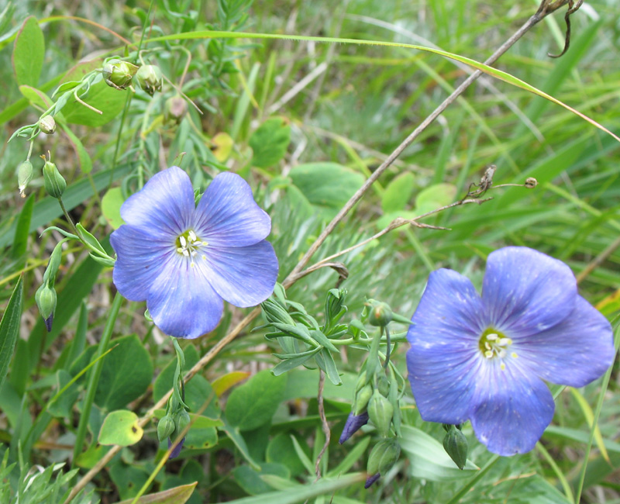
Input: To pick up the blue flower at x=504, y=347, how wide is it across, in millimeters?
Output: Approx. 32 mm
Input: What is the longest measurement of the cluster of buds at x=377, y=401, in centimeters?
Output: Approx. 3.1 cm
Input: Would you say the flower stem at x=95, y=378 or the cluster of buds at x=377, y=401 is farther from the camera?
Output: The flower stem
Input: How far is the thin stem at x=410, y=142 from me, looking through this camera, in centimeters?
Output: Approx. 16.4 cm
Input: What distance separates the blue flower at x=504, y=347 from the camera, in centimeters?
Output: Approx. 14.1 cm
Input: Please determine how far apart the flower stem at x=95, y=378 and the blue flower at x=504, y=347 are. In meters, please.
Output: Approx. 0.079 m
